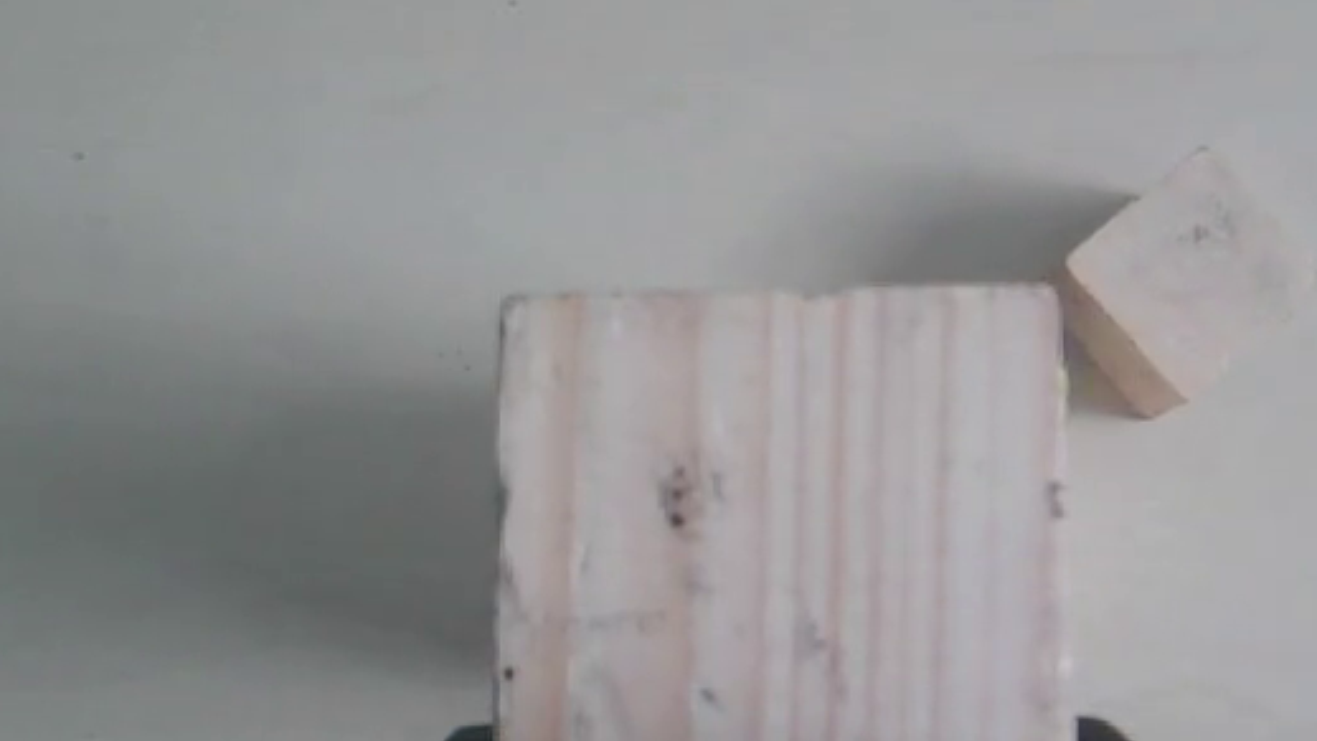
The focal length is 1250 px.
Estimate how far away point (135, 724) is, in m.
0.312
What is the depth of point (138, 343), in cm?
32.0
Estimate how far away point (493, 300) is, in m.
0.312
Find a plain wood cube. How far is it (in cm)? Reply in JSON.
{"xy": [1193, 270], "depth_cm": 25.7}
